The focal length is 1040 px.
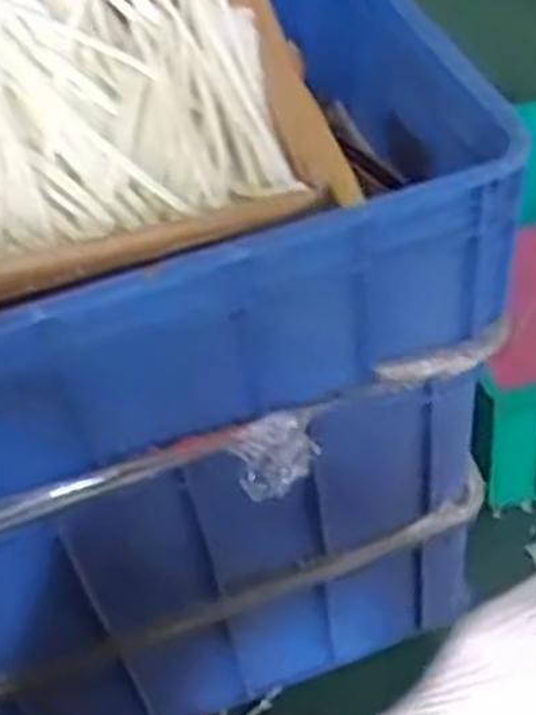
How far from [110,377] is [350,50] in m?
0.458

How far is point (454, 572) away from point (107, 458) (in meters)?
0.491

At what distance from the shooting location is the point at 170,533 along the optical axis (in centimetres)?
93.1

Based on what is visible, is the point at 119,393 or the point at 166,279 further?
the point at 119,393

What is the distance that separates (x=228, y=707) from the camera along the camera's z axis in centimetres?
118.0

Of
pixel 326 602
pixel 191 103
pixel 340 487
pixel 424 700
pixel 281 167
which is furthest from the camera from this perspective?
pixel 326 602

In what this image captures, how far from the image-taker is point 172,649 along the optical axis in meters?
1.050

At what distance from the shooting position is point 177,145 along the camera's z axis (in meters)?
0.836

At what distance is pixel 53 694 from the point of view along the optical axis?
1.028m

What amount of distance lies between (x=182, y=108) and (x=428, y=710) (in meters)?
0.706

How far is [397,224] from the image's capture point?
29.10 inches

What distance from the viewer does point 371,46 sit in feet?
3.232

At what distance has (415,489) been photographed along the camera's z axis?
1018mm

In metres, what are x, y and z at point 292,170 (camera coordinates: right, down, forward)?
(0.019, -0.136, 0.779)

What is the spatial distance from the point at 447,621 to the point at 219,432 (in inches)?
19.09

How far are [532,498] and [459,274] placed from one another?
1.982 feet

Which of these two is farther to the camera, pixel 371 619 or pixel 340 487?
pixel 371 619

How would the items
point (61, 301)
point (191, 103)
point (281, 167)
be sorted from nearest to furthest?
1. point (61, 301)
2. point (281, 167)
3. point (191, 103)

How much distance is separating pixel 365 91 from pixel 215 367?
405 mm

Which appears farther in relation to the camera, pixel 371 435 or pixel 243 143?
pixel 371 435

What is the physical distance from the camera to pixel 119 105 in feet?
2.773

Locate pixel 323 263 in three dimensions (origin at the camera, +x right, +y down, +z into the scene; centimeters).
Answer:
(4.0, -6.5, 74.1)

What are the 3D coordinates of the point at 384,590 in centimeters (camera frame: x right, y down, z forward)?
(12.8, 25.6, 112.3)
